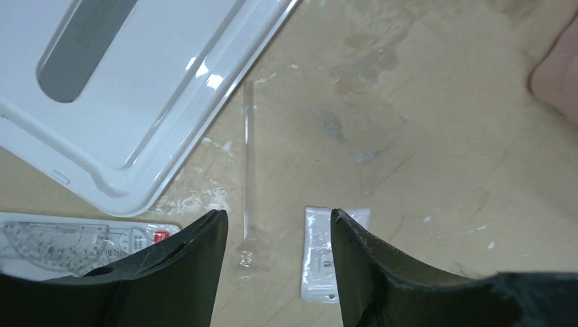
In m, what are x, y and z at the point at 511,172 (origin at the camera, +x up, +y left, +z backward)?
(-0.006, -0.200, -0.266)

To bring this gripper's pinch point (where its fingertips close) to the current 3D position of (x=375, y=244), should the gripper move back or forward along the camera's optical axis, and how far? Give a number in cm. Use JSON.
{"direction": "back", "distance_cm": 5.1}

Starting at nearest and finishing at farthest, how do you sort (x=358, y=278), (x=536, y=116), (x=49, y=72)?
(x=358, y=278)
(x=49, y=72)
(x=536, y=116)

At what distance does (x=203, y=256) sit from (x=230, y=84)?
0.163m

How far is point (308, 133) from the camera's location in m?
0.254

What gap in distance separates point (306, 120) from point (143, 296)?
20.5 cm

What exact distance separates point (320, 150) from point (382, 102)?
0.218 ft

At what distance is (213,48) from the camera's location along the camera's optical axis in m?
0.225

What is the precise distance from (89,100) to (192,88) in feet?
0.270

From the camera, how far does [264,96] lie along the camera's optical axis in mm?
247

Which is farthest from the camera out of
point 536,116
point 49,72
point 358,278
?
point 536,116

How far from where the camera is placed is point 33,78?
225 mm

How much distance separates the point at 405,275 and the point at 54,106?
279 mm

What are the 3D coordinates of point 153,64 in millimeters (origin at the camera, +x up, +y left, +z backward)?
(79, 108, -225)

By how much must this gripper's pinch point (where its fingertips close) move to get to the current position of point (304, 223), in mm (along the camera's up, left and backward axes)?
(-28, -18, -121)

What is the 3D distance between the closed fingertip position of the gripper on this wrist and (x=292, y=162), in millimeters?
114

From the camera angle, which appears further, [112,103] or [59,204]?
[59,204]

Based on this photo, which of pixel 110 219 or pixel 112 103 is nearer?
pixel 112 103

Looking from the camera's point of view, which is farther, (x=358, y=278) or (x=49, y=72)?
(x=49, y=72)

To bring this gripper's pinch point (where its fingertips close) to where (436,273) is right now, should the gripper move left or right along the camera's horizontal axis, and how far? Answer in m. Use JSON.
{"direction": "right", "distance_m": 0.043}

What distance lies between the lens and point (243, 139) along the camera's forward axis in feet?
0.831

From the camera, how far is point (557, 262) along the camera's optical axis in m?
0.284

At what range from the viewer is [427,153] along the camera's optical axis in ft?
0.853

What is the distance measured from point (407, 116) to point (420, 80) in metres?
0.031

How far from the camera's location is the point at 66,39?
219 millimetres

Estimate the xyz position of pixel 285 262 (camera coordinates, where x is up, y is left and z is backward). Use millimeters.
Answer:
(-91, 8, -276)

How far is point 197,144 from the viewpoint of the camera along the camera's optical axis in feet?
0.829
